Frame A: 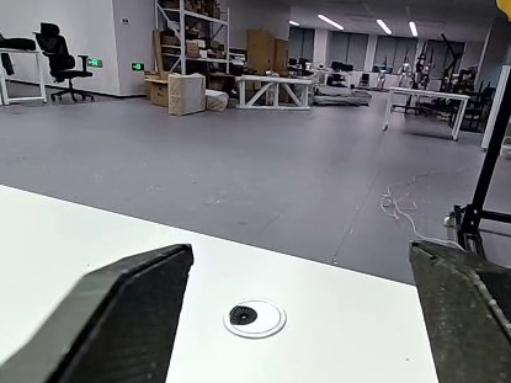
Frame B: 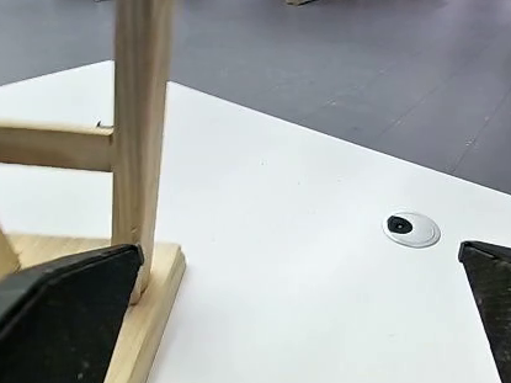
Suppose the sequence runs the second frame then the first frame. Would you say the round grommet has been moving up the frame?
no

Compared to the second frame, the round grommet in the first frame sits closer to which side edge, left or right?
left

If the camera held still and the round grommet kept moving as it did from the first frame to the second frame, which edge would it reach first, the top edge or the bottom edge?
the top edge

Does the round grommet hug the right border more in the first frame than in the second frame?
no

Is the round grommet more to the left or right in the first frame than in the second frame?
left

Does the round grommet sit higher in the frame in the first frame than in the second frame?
no

